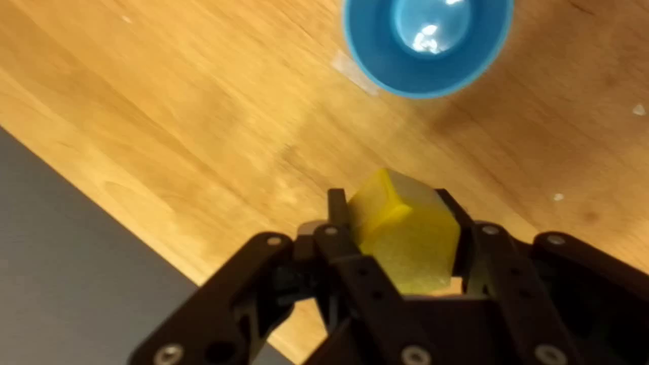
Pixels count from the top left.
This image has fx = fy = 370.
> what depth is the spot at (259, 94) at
Approximately 12.8 in
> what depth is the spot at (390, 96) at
Approximately 11.4 in
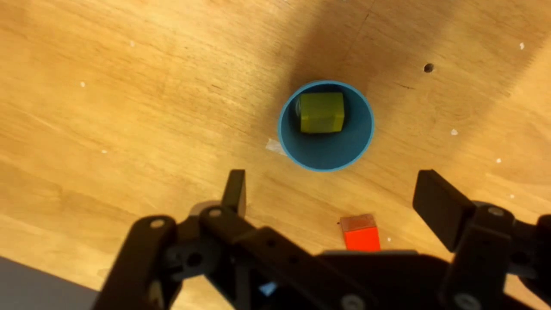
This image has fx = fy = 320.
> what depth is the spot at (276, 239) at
Approximately 3.6 in
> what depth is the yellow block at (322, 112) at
Approximately 12.3 in
